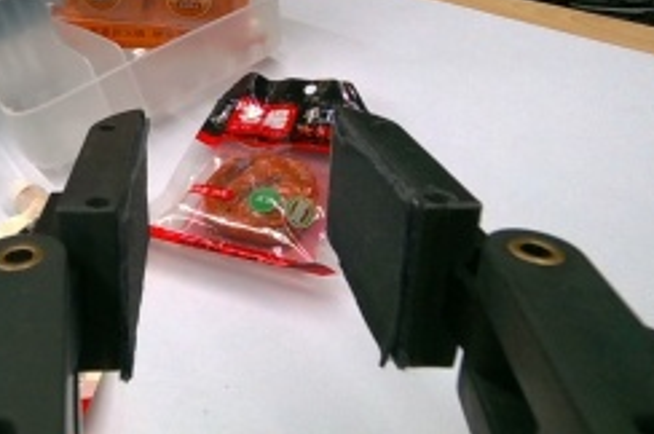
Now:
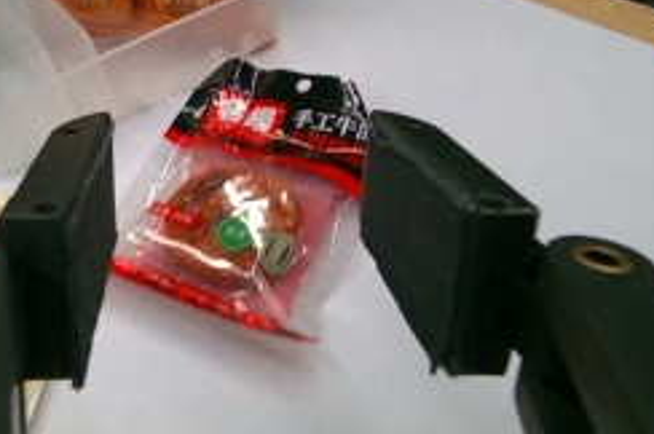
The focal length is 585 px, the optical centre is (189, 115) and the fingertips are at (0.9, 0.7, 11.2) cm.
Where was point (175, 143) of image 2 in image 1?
[205, 143]
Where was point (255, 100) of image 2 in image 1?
[270, 104]
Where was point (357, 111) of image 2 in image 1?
[357, 105]
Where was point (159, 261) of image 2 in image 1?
[203, 228]
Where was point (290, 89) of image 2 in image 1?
[300, 93]
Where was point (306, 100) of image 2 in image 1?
[313, 100]
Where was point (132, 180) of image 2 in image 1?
[170, 175]
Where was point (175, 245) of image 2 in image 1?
[214, 215]
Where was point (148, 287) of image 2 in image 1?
[197, 248]
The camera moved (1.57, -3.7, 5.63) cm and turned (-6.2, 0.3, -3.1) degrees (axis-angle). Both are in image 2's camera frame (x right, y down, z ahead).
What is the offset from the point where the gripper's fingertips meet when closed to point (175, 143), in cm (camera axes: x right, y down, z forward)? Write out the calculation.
Same point in image 1: (205, 143)
Lens distortion: small
With the camera's turn undone = (205, 143) rotated by (6.2, -0.3, 3.1) degrees = (202, 80)
Shift in y = 80 − 143 = -63 px
Pixels from centre = 80 − 115 = -35 px
Depth = (focal length × move down − pixels from centre × move ahead) ÷ shift = (585 × (-3.7) − (-35) × 5.63) ÷ (-63) = (-2164.5 − (-197.05)) ÷ (-63) = -1967.45 ÷ (-63) = 31.2 cm
Right of the camera = (x − centre x) × depth ÷ focal length = (175 − 189) × 31.2 ÷ 585 = -0.7 cm
Down from the camera = (y − centre y) × depth ÷ focal length = (143 − 115) × 31.2 ÷ 585 = 1.5 cm
From the fingertips = (right, down, depth) − fingertips = (-0.7, 1.5, 31.2) − (0.9, 0.7, 11.2) = (-1.6, 0.8, 20.0) cm
Would the fingertips close on that exact spot? no
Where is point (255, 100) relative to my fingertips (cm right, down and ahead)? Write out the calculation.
Same point in image 1: (270, 104)
Lens distortion: small
With the camera's turn undone = (270, 104) rotated by (6.2, -0.3, 3.1) degrees = (270, 45)
Shift in y = 45 − 100 = -55 px
Pixels from centre = 45 − 115 = -70 px
Depth = (focal length × move down − pixels from centre × move ahead) ÷ shift = (585 × (-3.7) − (-70) × 5.63) ÷ (-55) = (-2164.5 − (-394.1)) ÷ (-55) = -1770.4 ÷ (-55) = 32.2 cm
Right of the camera = (x − centre x) × depth ÷ focal length = (255 − 189) × 32.2 ÷ 585 = 3.6 cm
Down from the camera = (y − centre y) × depth ÷ focal length = (100 − 115) × 32.2 ÷ 585 = -0.8 cm
From the fingertips = (right, down, depth) − fingertips = (3.6, -0.8, 32.2) − (0.9, 0.7, 11.2) = (2.7, -1.5, 21.0) cm
Would the fingertips close on that exact spot? no
